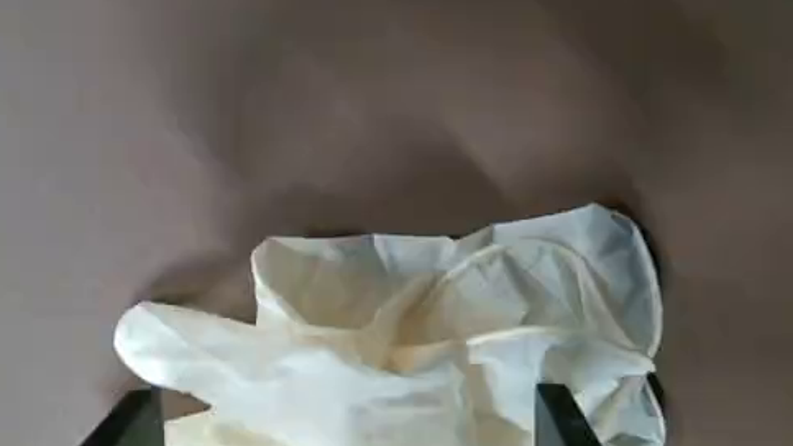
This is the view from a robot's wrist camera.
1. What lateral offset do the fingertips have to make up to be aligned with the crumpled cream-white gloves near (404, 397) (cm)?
1.2 centimetres to the right
